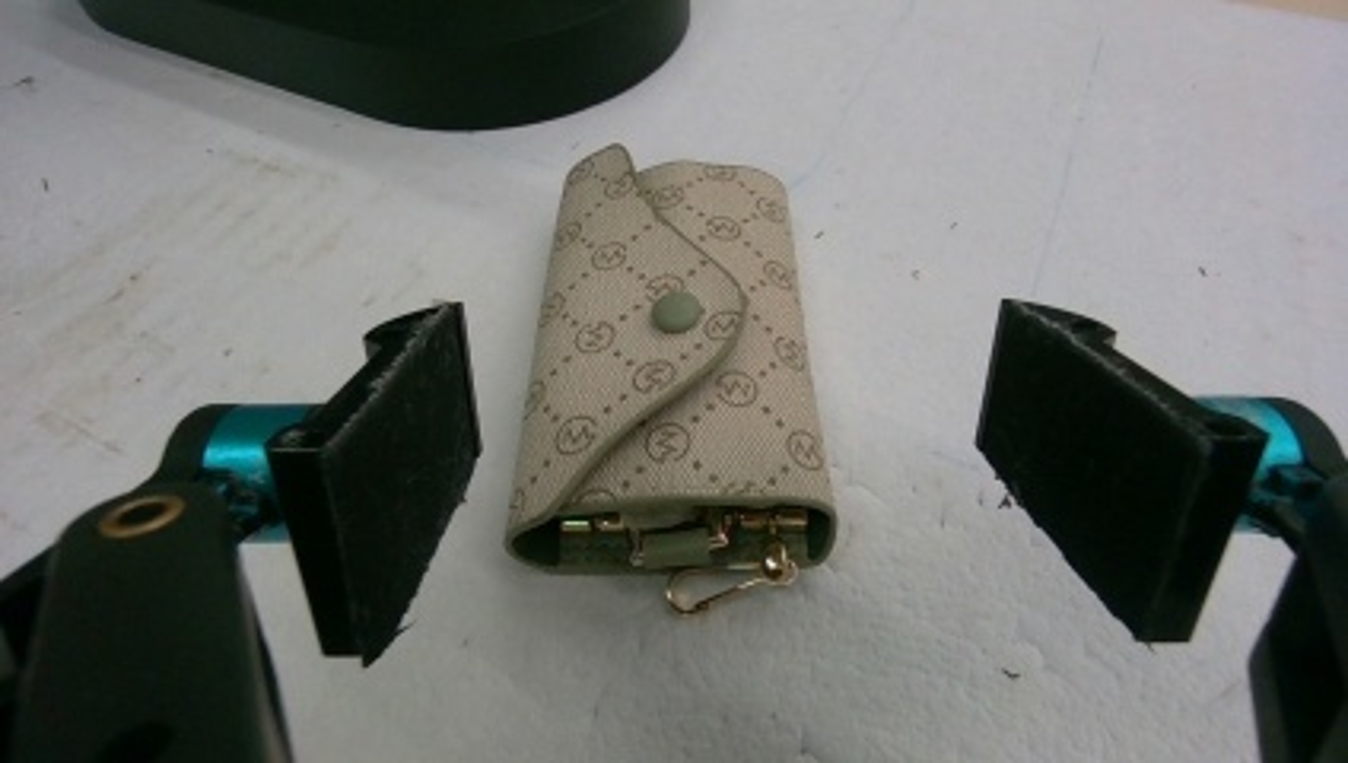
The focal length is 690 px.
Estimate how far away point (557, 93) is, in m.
0.231
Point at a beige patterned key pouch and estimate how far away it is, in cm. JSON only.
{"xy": [675, 383], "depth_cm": 13.0}
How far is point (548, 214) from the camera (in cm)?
20.7
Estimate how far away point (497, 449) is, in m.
0.158
